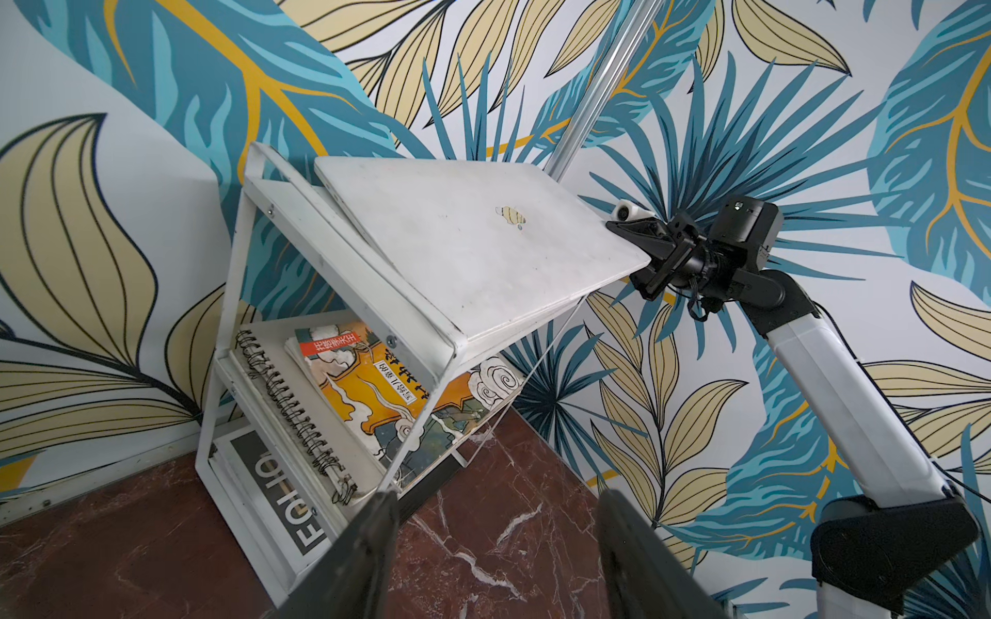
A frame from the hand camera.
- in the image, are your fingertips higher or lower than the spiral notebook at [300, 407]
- Lower.
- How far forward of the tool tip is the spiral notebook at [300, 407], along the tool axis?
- 16.6cm.
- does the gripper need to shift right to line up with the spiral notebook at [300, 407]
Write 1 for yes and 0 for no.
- 0
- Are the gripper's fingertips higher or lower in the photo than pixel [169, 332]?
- Lower.
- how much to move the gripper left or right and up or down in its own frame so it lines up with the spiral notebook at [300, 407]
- Left: 16.5cm; down: 11.6cm.
